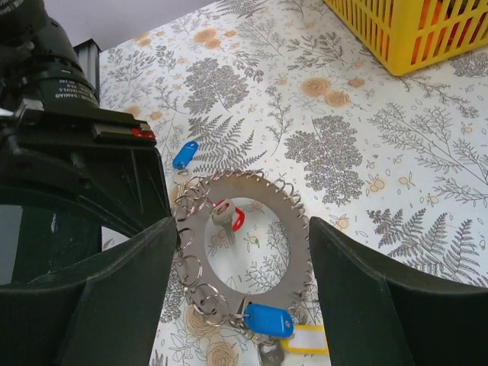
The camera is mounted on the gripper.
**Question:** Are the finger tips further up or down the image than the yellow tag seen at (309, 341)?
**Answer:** up

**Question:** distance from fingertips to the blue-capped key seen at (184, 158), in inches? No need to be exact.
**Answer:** 11 in

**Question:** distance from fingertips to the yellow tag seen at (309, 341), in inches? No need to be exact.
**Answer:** 6 in

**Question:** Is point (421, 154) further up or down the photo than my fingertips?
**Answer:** up

